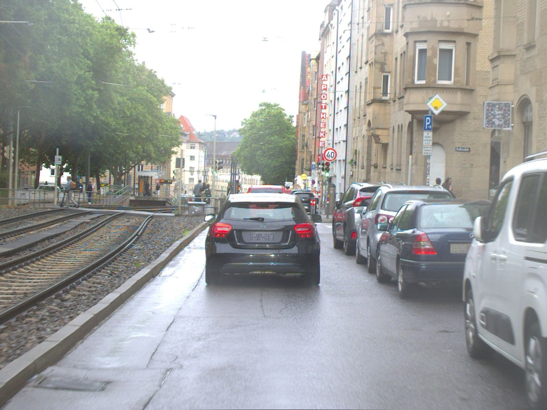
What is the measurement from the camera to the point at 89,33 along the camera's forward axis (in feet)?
262

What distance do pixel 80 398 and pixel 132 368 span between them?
5.29 ft

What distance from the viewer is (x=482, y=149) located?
47521 millimetres

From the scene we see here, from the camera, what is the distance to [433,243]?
1532 centimetres

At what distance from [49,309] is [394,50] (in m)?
47.7

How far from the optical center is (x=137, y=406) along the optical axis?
26.6 ft

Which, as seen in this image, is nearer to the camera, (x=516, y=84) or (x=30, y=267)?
(x=30, y=267)

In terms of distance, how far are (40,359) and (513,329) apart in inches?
146

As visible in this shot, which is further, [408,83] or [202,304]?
[408,83]

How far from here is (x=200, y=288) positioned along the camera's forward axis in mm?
17403

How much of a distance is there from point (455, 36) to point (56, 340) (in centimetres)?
3852

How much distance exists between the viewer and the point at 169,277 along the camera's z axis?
19385 mm

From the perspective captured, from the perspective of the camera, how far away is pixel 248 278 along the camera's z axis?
1749 centimetres

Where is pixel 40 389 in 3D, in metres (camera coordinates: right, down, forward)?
(-1.71, 1.35, 8.62)

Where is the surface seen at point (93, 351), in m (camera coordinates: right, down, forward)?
(-1.65, 1.33, 10.77)

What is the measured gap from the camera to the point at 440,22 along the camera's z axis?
153 ft

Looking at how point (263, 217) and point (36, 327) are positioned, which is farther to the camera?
point (263, 217)

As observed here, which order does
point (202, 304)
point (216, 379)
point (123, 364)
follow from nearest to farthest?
1. point (216, 379)
2. point (123, 364)
3. point (202, 304)

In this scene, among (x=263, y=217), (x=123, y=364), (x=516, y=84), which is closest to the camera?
(x=123, y=364)

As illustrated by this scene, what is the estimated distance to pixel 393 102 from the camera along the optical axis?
59727mm

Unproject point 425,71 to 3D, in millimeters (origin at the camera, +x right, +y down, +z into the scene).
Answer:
(6197, -5405, 47675)

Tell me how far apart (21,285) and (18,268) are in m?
2.52

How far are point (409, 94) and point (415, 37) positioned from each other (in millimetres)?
7732
